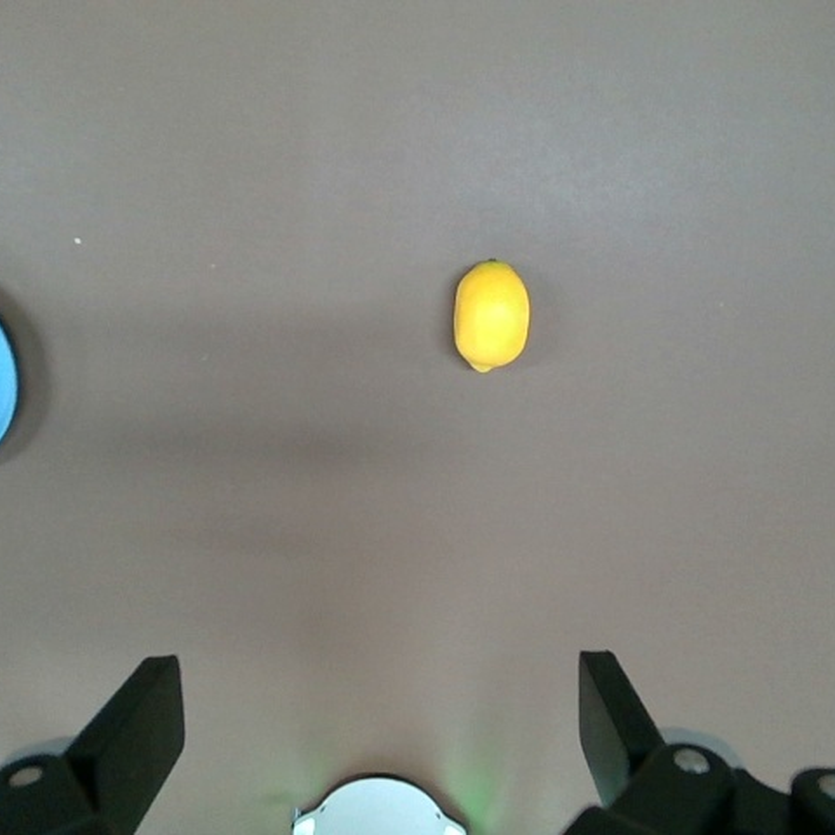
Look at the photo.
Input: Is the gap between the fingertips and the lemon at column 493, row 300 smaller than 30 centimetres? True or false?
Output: false
